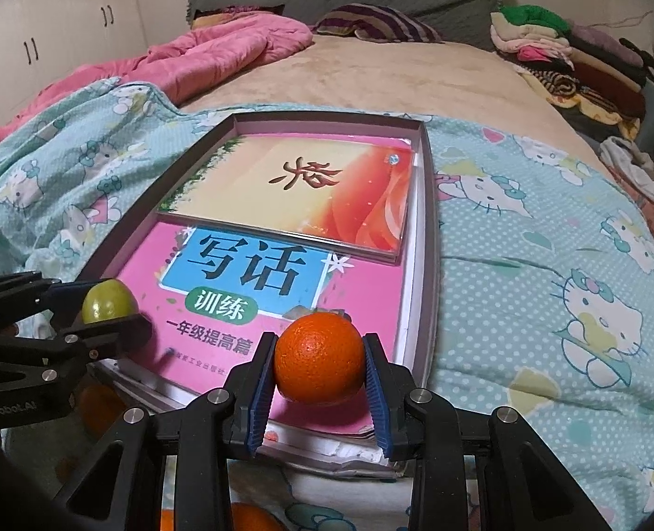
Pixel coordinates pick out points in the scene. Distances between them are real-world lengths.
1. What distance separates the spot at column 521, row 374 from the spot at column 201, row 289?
197 millimetres
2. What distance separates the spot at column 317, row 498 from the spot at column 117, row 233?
225 millimetres
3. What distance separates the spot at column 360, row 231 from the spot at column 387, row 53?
855 millimetres
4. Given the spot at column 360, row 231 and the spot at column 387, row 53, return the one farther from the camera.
the spot at column 387, row 53
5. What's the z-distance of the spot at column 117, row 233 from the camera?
186 millimetres
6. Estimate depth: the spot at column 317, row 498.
85 millimetres
